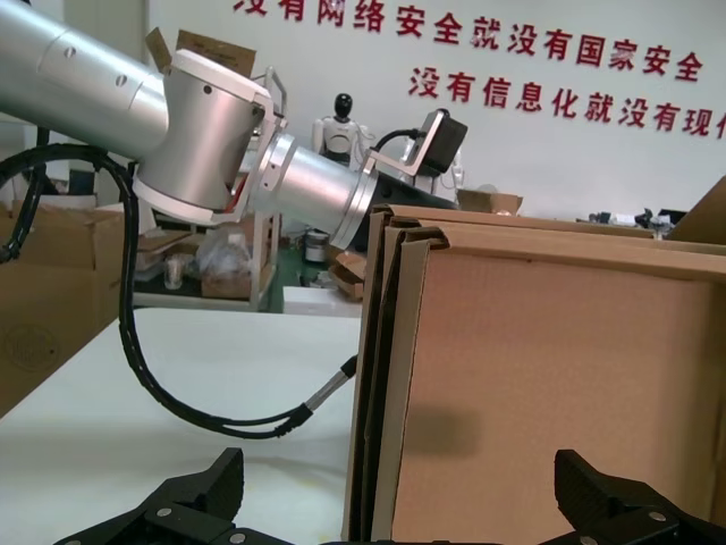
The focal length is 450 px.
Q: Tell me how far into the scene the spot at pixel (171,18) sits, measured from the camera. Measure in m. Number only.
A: 3.660
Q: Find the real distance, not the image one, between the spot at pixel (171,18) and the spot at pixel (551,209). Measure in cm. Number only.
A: 375.5
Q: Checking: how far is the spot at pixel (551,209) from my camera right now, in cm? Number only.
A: 423.0
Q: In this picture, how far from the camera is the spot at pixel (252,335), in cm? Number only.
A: 68.5
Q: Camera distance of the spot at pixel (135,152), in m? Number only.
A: 0.338
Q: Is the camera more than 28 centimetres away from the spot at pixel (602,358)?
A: nope
